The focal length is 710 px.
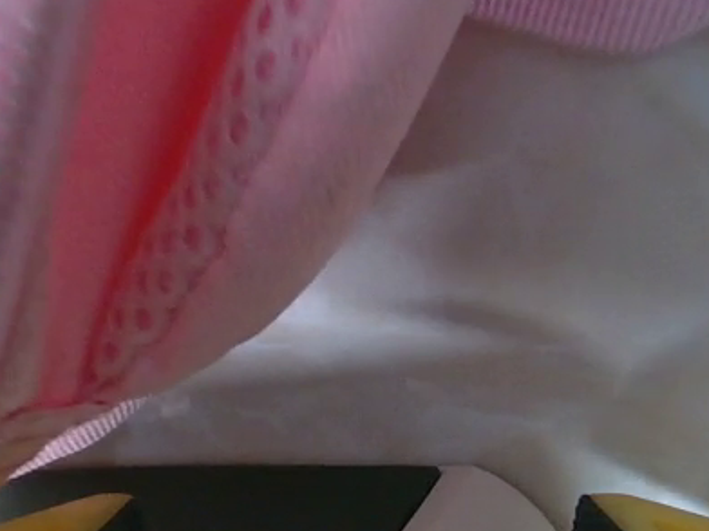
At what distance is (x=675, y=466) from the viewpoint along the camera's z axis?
3.99 inches

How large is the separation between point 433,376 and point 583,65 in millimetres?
54

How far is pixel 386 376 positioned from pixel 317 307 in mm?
17

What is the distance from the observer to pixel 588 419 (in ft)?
0.349

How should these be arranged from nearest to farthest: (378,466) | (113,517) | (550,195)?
(113,517), (550,195), (378,466)

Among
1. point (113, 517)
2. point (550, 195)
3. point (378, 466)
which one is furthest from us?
point (378, 466)

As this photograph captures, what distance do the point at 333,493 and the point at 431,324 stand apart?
33 millimetres

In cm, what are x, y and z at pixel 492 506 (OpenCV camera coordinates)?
(2.1, 3.7, 10.9)

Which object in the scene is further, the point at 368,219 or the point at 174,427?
the point at 174,427

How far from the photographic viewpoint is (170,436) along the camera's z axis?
0.151 m

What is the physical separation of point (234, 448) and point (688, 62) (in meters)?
0.105

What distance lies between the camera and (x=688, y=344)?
3.84 inches

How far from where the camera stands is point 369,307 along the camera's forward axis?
12.2 cm

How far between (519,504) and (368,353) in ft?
0.114

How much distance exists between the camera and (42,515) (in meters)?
0.083

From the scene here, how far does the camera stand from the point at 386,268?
4.67 inches

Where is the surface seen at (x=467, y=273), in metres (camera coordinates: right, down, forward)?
(0.018, 0.001, 0.112)

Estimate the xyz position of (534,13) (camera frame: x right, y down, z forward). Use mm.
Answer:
(25, -36, 100)

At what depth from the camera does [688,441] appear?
100 mm

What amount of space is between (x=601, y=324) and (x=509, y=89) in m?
0.037

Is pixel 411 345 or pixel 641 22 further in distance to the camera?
pixel 411 345

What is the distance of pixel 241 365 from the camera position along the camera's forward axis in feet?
0.453

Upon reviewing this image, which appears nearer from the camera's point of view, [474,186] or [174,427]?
[474,186]
